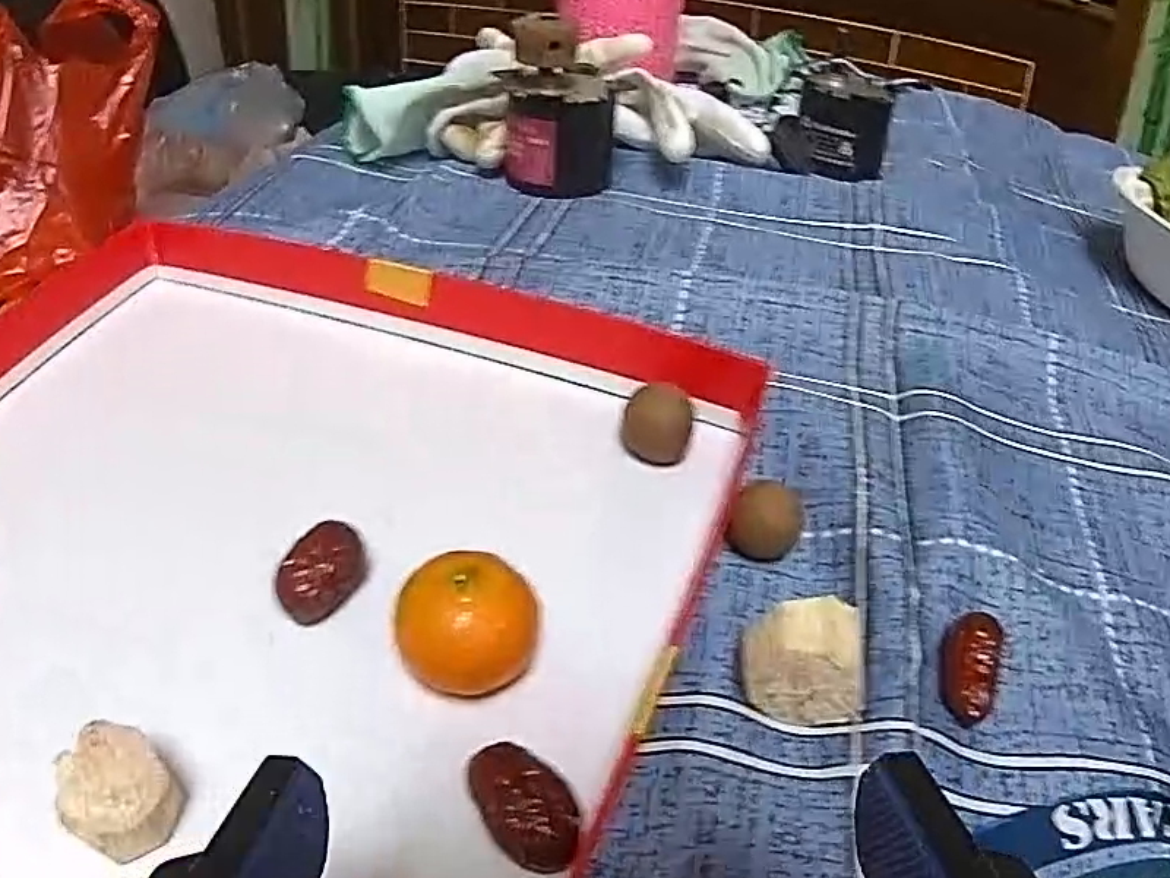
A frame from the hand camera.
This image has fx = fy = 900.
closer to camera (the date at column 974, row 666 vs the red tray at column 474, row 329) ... date
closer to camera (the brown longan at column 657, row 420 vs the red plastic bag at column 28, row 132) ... brown longan
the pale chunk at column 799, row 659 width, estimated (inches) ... 1.1
